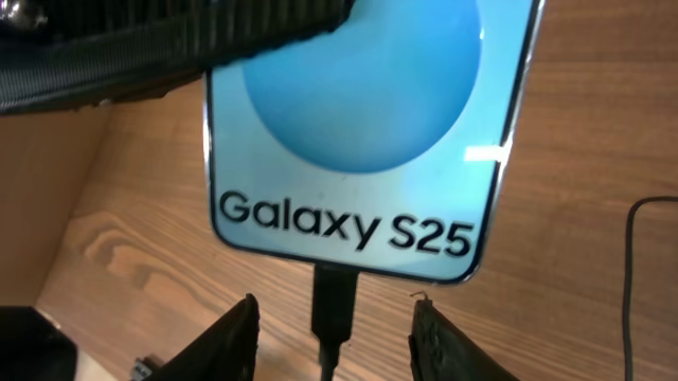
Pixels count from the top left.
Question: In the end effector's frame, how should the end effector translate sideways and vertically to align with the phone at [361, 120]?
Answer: The gripper should go 0.2 inches right and 2.1 inches up.

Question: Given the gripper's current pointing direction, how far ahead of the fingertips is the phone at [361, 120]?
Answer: 0.2 inches or so.

